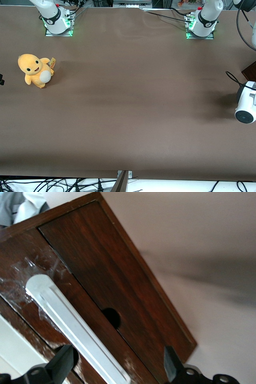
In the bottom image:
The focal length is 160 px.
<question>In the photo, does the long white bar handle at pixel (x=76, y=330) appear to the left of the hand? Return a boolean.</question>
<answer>True</answer>
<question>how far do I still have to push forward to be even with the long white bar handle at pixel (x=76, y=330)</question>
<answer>1.5 inches or so.</answer>
